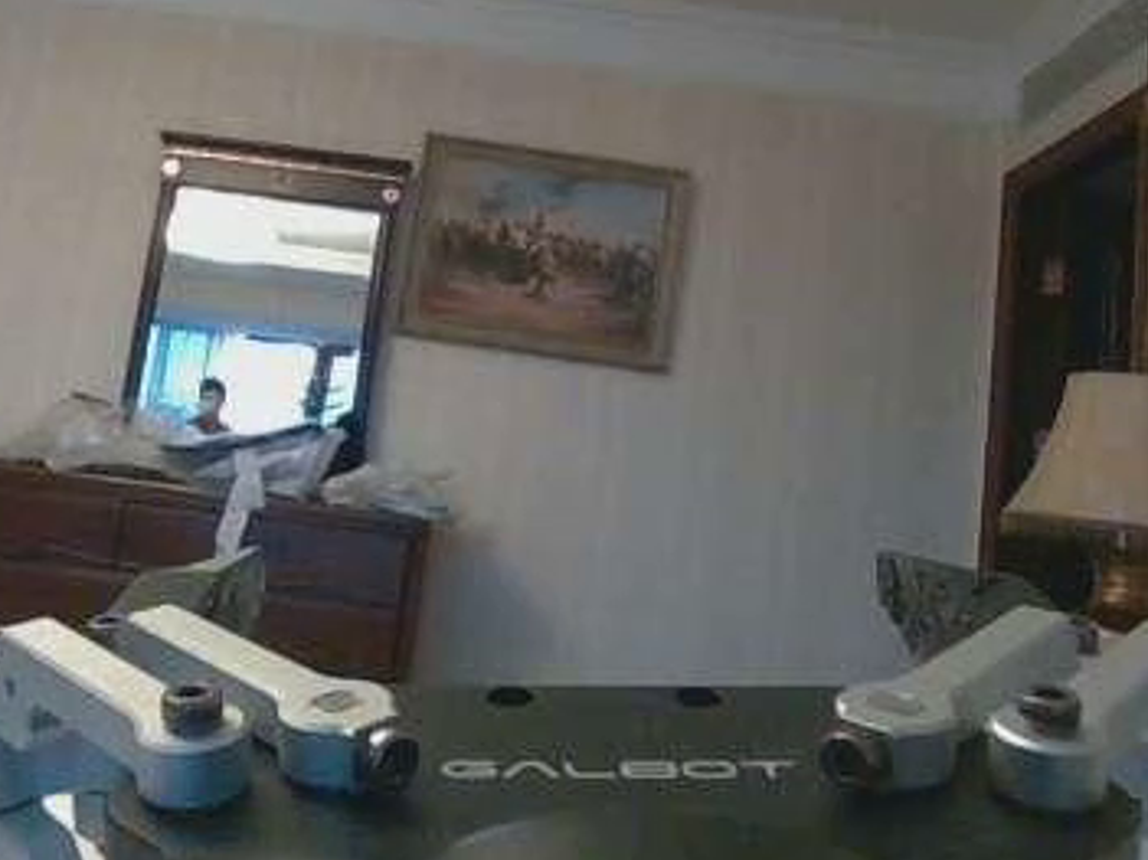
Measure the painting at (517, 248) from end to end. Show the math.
Actual size ≈ 80.1 cm
Edge pixels: (412, 233), (677, 272)
Apparent size = sqrt((677 - 412)^2 + (272 - 233)^2) = 268 px
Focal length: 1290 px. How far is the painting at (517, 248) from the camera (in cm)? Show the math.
Depth = focal length * actual size / apparent size = 1290 * 80.1 / 268 = 385.6 cm
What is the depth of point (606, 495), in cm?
371.8
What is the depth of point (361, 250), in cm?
379.2
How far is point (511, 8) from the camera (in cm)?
396.5
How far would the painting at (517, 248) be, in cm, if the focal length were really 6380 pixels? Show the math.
Depth = focal length * actual size / apparent size = 6380 * 80.1 / 268 = 1906.9 cm
